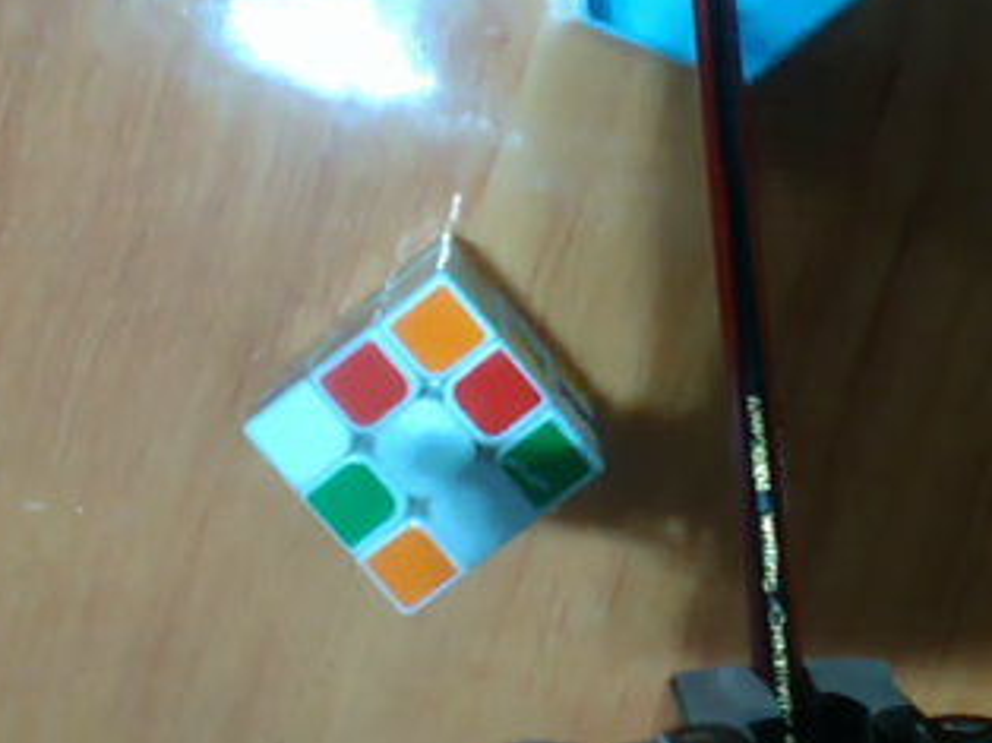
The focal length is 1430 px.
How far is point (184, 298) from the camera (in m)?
0.35
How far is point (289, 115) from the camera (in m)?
0.34
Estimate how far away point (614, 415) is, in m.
0.36
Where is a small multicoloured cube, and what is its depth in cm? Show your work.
Pixel: (424, 434)
Endpoints: (341, 327), (518, 530)
Apparent span = √((518 − 341)² + (530 − 327)²) = 269 px
Actual span ≈ 5.7 cm
Distance from the camera = focal length × actual span ÷ apparent span = 1430 × 5.7 ÷ 269 = 30.3 cm
